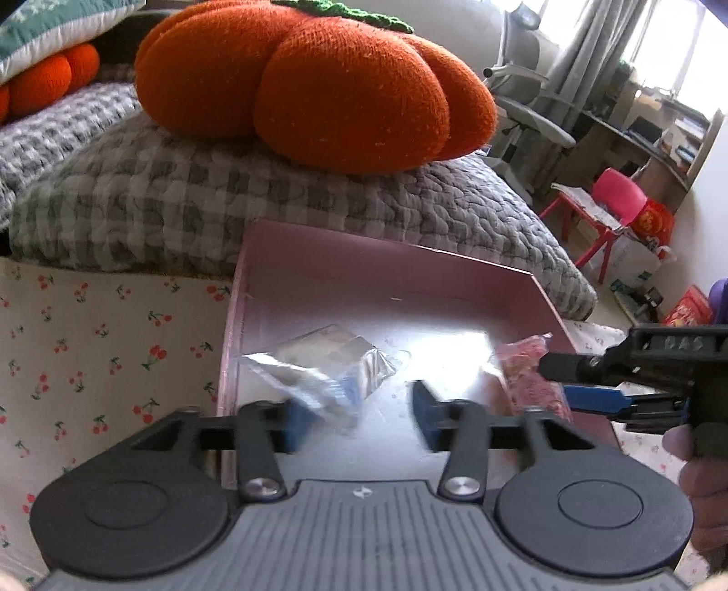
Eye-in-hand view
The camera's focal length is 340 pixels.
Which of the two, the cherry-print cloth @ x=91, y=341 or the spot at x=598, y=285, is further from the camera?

The spot at x=598, y=285, it's more distant.

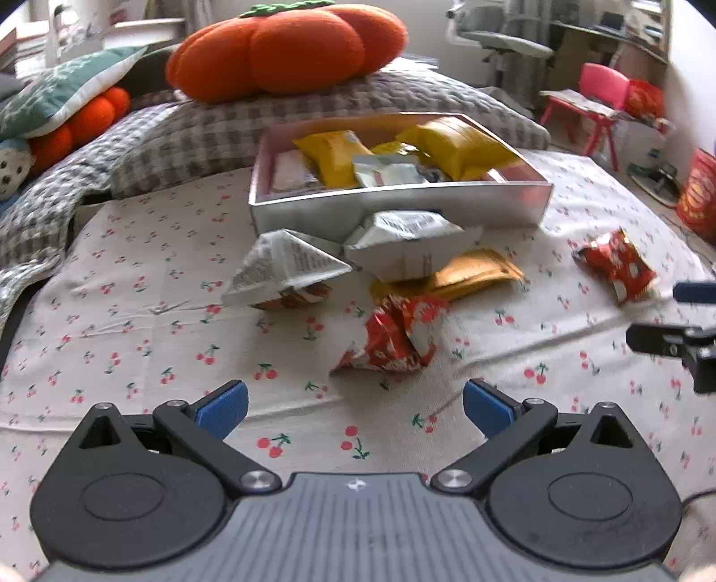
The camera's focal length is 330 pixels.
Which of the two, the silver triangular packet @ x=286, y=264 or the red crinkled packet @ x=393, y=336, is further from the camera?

The silver triangular packet, it's more distant.

